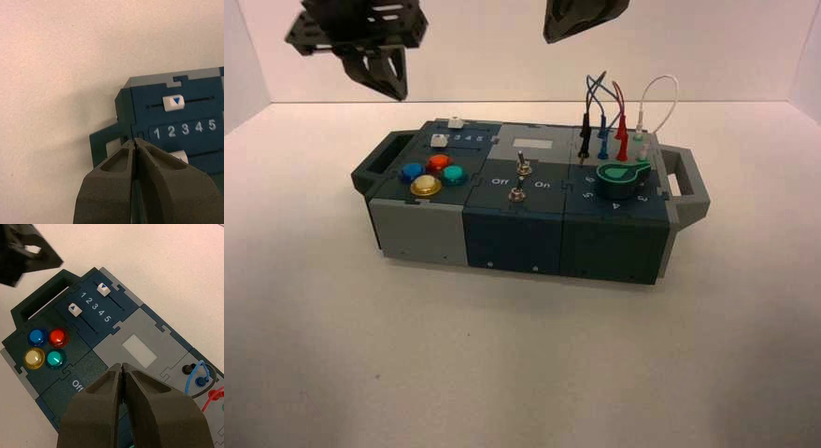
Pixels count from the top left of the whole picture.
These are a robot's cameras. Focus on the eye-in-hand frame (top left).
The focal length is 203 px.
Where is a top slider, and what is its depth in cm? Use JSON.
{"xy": [173, 103], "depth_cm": 19.2}
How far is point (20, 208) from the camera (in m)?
0.264
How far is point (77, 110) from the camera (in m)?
0.282
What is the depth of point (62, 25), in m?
0.288
